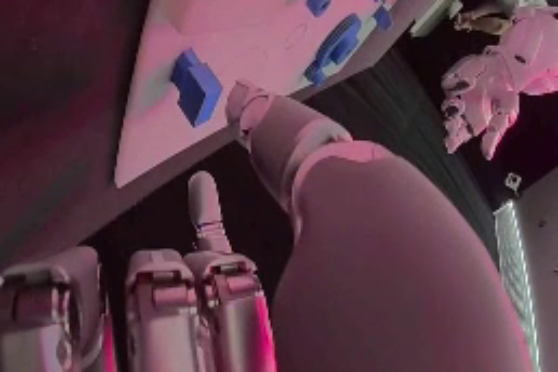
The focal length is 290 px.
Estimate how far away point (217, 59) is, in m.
0.159
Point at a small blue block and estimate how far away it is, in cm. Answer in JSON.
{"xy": [197, 87], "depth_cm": 12.7}
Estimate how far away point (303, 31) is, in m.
0.221
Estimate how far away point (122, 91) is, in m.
0.126
